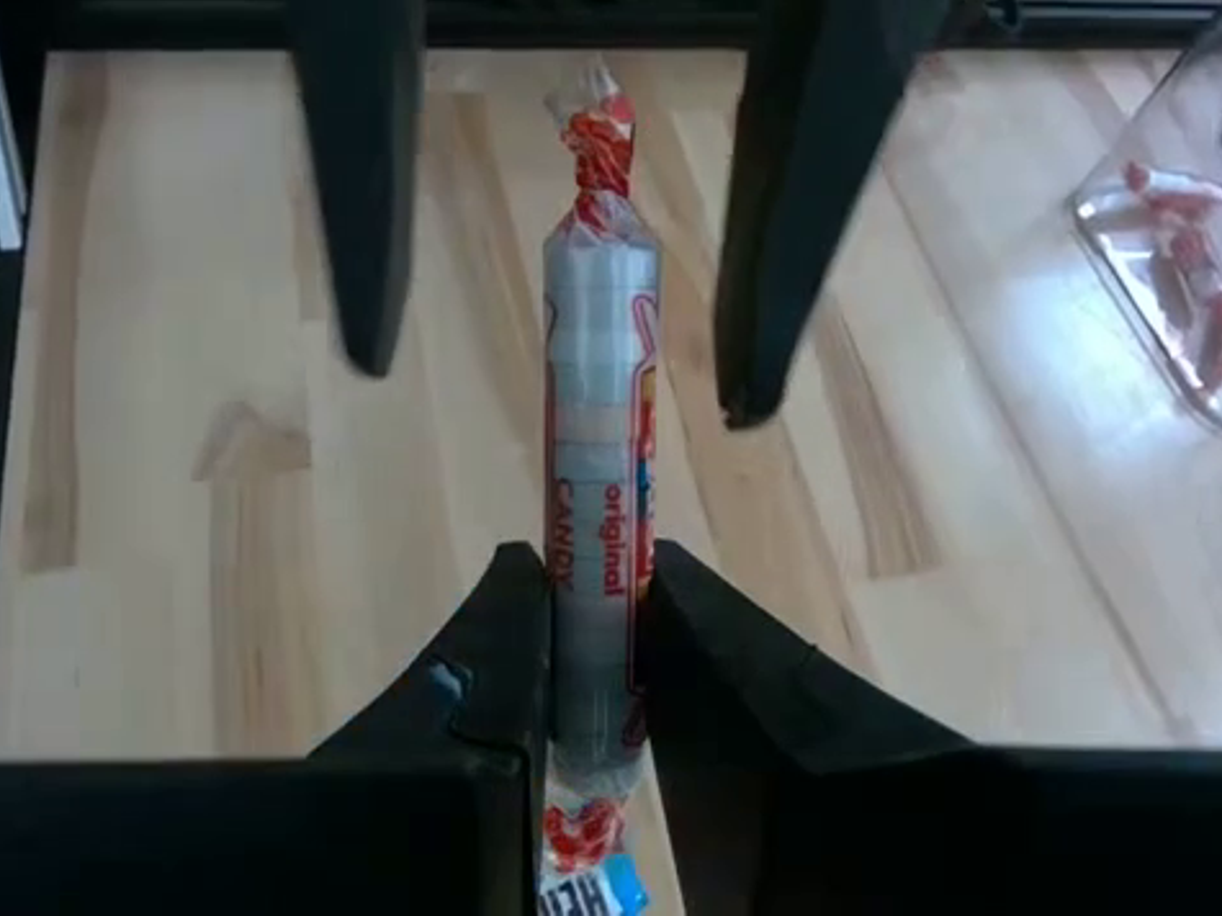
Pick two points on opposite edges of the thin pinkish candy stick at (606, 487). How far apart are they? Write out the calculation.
Physical span ≈ 1.2 cm
Opposite edges: (543, 487), (651, 488)
Apparent span = √((651 − 543)² + (488 − 487)²) = 108 px
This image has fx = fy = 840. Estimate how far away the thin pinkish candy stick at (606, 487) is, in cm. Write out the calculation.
Distance = focal length × physical span ÷ apparent span = 840 × 1.2 ÷ 108 = 9.3 cm
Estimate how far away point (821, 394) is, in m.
0.33
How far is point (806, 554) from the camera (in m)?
0.30
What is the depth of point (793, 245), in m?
0.09
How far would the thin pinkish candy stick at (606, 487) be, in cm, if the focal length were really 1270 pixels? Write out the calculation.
Distance = focal length × physical span ÷ apparent span = 1270 × 1.2 ÷ 108 = 14.1 cm
